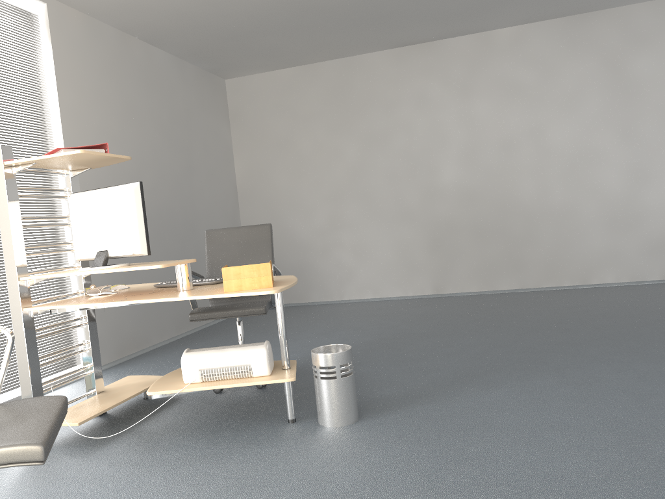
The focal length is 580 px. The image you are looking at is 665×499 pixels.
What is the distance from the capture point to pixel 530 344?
4.10 m

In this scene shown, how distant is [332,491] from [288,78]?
19.5ft

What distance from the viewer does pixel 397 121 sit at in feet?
22.6

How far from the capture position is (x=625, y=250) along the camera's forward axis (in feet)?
20.7

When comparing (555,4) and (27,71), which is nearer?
(27,71)

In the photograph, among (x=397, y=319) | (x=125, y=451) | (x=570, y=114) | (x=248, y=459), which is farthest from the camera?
(x=570, y=114)

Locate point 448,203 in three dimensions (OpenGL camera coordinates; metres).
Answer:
(1.37, 0.55, -6.80)

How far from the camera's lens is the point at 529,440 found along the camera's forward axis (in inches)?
96.0

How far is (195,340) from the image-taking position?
5618 mm

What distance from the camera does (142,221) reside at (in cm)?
290

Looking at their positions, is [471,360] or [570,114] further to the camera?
[570,114]

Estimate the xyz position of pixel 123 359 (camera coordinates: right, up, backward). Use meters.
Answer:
(-1.81, -0.95, -4.96)

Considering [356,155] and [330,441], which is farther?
[356,155]

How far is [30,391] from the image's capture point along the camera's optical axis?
2951mm

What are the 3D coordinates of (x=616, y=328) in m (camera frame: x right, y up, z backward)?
(2.13, -0.59, -4.32)

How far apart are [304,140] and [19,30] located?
11.6 ft

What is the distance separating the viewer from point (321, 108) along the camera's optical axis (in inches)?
281

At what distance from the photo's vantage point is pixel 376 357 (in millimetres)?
4196

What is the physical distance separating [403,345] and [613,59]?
4.12 metres

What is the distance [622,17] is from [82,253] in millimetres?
5957

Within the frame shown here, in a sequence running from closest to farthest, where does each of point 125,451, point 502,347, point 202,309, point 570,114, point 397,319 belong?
point 125,451, point 202,309, point 502,347, point 397,319, point 570,114

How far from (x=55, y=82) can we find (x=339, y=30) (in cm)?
286

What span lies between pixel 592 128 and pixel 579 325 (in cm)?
275
